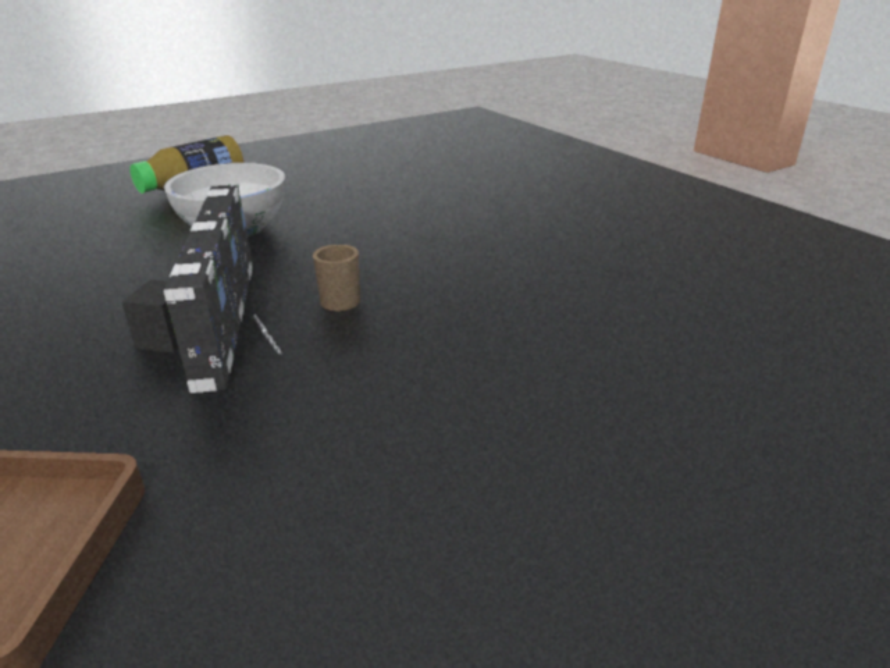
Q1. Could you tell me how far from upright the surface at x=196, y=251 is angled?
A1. approximately 90°

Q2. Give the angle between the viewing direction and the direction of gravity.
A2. approximately 59°

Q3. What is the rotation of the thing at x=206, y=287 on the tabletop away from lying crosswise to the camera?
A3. approximately 81°

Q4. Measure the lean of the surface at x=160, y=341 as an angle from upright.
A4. approximately 0°

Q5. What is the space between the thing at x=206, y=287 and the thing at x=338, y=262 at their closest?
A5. approximately 0.055 m

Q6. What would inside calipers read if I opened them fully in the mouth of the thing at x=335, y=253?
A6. approximately 0.027 m

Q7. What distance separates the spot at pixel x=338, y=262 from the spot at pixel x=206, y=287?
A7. approximately 0.113 m

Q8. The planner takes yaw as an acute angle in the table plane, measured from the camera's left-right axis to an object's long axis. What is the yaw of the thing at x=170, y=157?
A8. approximately 46°

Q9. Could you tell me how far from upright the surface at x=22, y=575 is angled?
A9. approximately 90°

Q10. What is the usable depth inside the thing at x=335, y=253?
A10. approximately 0.031 m

